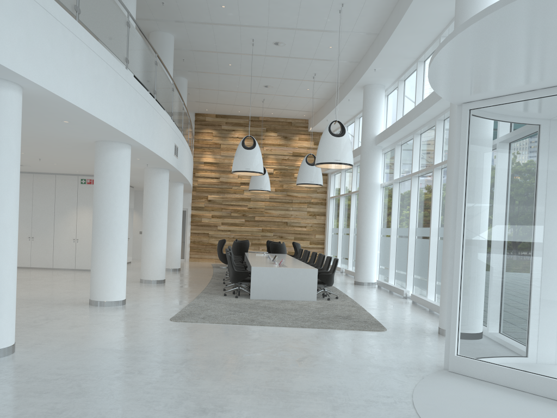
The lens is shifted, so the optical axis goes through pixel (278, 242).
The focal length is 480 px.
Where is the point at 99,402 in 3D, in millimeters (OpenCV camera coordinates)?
(-1563, 1395, 4206)

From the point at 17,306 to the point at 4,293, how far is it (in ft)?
12.0

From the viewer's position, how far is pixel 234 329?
7.55 meters

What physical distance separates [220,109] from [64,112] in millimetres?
14501

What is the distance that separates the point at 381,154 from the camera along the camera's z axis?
14842mm

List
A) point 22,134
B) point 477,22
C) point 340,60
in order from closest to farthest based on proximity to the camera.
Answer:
point 477,22 → point 22,134 → point 340,60

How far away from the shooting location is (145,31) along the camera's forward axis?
12.8m

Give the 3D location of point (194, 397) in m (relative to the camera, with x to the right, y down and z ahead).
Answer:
(-0.77, 1.42, 4.43)

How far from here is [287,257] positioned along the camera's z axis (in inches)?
594

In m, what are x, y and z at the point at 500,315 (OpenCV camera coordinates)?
(2.41, 0.79, 5.24)

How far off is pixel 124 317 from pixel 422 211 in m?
7.59

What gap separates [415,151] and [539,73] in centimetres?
807

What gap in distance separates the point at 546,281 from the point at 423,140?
7954mm

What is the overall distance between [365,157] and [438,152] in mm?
4079

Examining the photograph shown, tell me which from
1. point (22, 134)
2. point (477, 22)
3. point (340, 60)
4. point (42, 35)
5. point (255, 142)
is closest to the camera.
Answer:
point (477, 22)

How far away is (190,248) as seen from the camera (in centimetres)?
2189

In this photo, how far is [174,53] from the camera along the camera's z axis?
14.4 meters

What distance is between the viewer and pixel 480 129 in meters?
5.45

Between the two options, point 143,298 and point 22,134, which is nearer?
point 22,134

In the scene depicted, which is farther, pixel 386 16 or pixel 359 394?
pixel 386 16

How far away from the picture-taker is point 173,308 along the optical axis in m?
9.15

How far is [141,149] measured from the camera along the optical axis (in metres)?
9.83

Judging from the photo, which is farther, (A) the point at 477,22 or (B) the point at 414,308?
(B) the point at 414,308
